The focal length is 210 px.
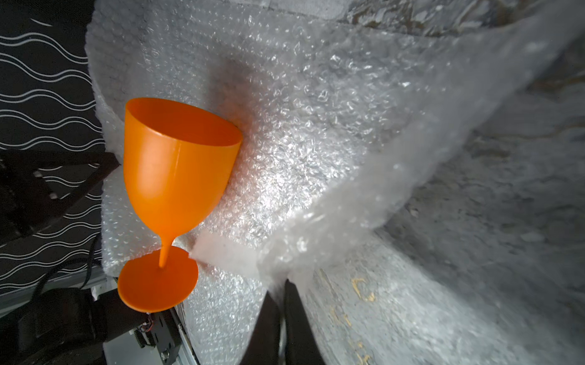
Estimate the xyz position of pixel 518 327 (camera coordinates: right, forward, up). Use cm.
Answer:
(9.3, 9.1, -5.5)

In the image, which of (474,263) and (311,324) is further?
(311,324)

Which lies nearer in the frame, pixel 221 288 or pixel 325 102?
pixel 325 102

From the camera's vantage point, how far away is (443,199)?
0.335ft

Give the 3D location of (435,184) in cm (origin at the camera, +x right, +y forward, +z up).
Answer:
(6.8, 10.3, -0.1)

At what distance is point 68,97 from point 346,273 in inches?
20.81

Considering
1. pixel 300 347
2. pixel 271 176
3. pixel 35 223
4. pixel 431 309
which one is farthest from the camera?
pixel 35 223

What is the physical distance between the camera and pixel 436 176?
10.3cm

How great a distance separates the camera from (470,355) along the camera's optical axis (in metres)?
0.101

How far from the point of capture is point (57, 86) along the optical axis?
34.5 cm

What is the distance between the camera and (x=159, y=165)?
12.9cm

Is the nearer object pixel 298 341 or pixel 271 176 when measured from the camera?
pixel 298 341

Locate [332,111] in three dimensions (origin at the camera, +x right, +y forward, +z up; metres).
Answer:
(0.022, 0.118, 0.037)

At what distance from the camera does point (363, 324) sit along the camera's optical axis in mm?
130

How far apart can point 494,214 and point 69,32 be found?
55.8 cm

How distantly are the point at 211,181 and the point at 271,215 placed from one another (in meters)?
0.048

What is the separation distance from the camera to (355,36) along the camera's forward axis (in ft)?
0.372

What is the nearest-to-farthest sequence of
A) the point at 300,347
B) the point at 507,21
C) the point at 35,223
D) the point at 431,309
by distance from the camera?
the point at 300,347, the point at 507,21, the point at 431,309, the point at 35,223

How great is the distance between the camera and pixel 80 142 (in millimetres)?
403

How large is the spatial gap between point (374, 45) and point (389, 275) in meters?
0.115

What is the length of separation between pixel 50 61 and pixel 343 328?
0.540 m

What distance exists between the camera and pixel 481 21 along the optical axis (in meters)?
0.089

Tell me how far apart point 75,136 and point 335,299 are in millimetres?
540
